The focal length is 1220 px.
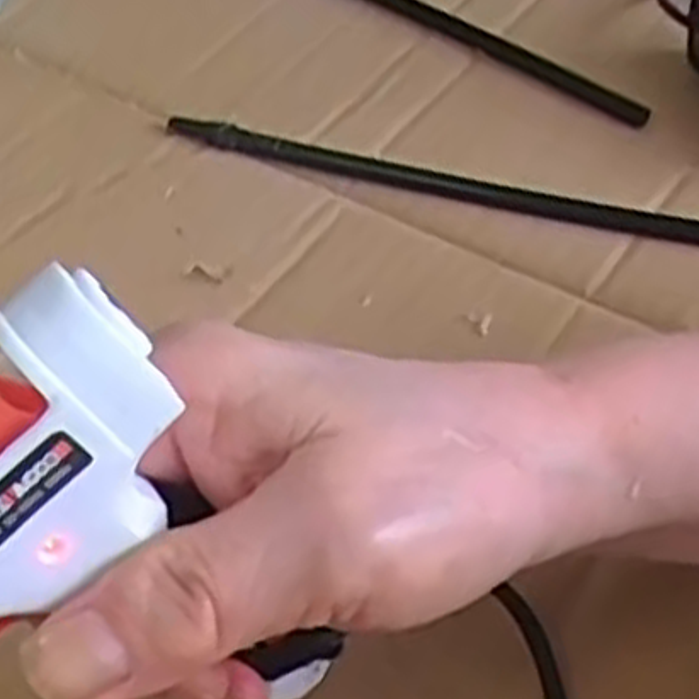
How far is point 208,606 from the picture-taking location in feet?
0.629

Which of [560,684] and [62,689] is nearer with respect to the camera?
[62,689]

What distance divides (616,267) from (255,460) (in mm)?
199

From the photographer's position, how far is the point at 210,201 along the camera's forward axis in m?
0.407

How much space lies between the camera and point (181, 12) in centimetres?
48.4

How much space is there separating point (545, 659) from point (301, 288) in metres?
0.145

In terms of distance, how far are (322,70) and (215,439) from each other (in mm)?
270

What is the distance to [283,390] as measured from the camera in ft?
0.689

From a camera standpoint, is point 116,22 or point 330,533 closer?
point 330,533

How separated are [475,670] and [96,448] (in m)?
0.130

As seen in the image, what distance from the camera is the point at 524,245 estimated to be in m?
0.386

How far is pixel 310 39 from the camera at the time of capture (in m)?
0.467

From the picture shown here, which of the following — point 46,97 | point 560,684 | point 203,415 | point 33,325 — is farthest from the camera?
point 46,97

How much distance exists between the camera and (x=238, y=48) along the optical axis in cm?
46.6

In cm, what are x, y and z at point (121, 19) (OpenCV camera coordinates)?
(-8.9, -12.9, 48.3)

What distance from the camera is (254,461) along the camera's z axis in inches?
8.25

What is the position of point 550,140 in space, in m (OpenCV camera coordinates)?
(0.070, -0.073, 0.433)

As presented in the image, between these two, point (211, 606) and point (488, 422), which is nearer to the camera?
point (211, 606)

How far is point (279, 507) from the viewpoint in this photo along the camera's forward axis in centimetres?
19.7

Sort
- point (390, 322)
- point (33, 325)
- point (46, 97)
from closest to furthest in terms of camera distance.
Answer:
point (33, 325)
point (390, 322)
point (46, 97)

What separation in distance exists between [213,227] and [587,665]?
19.0cm

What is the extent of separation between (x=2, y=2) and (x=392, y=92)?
6.62 inches

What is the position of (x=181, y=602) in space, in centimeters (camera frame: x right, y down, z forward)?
(-2.7, 4.0, 19.2)
